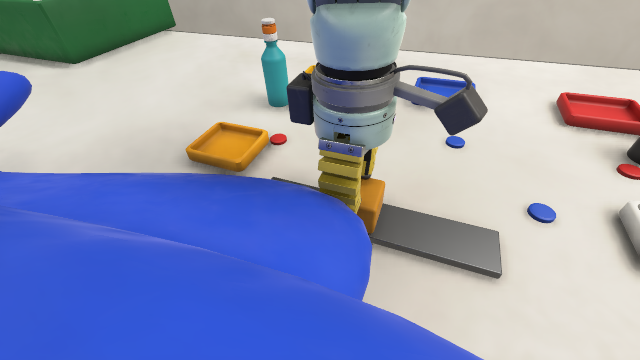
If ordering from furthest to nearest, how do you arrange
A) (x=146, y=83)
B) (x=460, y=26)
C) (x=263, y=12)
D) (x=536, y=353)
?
(x=263, y=12), (x=460, y=26), (x=146, y=83), (x=536, y=353)

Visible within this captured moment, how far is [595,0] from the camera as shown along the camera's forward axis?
4.759 ft

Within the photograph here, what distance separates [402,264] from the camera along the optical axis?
29.8 cm

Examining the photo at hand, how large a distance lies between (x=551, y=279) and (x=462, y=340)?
0.118 m

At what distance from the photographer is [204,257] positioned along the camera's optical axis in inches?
3.06

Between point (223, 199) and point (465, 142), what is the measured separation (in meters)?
0.399

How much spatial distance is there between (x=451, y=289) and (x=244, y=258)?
0.222 meters

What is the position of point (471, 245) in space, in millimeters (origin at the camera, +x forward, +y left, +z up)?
(300, -158, -68)

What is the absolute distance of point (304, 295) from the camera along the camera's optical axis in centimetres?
6.7

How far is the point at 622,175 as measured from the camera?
38.3 centimetres

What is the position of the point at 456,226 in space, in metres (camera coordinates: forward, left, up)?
(0.319, -0.152, -0.052)

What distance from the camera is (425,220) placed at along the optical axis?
0.327m

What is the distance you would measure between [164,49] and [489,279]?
0.984 meters

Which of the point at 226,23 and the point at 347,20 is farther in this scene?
the point at 226,23

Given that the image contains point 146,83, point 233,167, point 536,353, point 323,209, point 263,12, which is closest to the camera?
point 323,209

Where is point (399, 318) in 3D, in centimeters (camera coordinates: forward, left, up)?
(7.5, -2.1, -3.6)

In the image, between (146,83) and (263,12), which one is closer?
(146,83)

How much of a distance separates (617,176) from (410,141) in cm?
26.9

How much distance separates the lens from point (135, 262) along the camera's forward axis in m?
0.063

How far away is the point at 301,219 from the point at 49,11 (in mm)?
949

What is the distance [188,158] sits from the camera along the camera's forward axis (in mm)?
449

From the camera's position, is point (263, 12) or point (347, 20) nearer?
point (347, 20)

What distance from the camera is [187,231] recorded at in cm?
15.2
